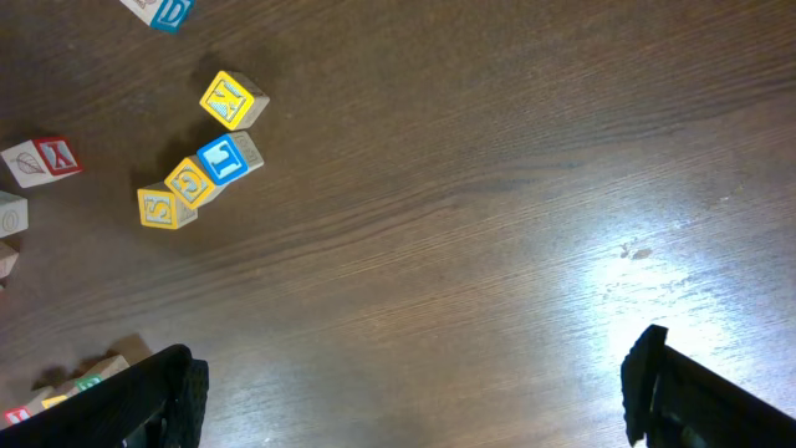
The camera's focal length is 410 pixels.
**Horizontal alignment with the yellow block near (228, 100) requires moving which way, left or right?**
Left, no doubt.

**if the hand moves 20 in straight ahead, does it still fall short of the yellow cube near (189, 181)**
nope

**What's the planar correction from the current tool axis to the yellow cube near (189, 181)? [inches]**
The gripper should go 6 in to the left and 1 in down.

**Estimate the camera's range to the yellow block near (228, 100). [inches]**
Somewhere near 11 in.

